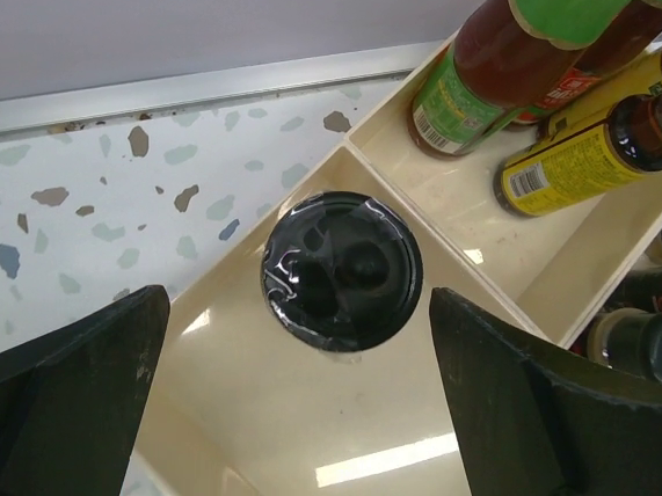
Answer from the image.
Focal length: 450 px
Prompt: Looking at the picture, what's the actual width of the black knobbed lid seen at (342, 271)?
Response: roughly 6.2 cm

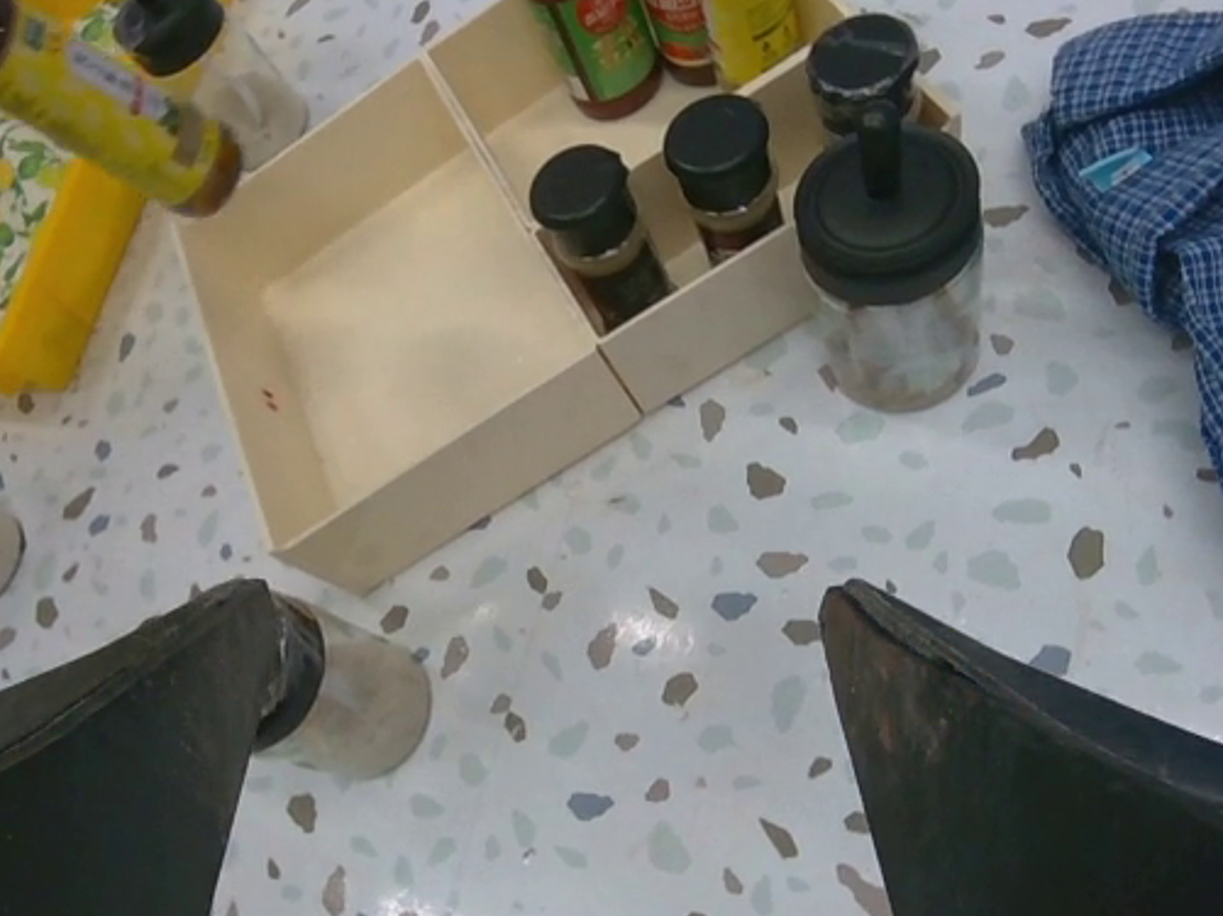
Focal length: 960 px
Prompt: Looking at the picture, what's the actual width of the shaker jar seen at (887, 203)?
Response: roughly 5.9 cm

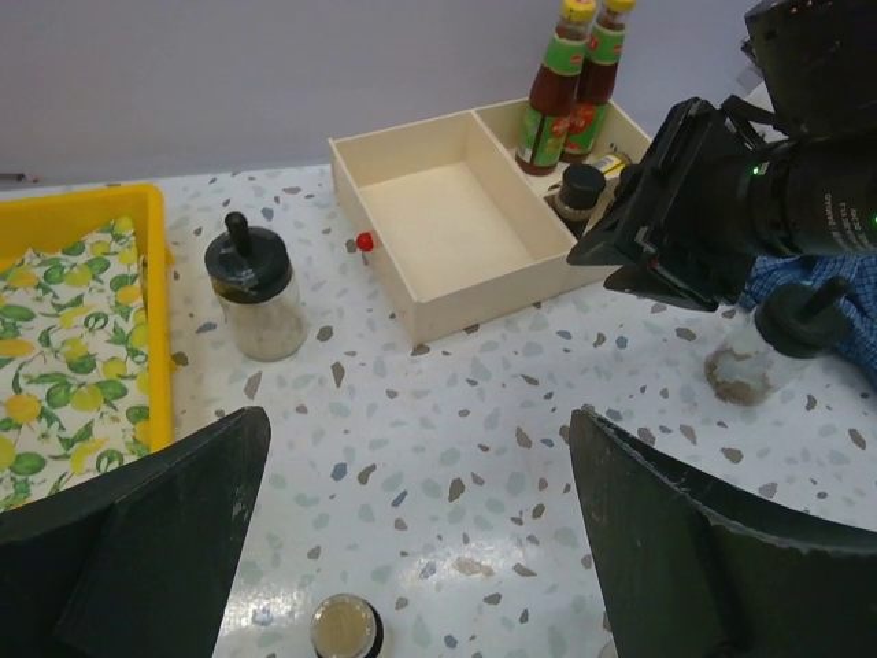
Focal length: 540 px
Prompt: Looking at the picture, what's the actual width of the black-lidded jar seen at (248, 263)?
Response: roughly 5.9 cm

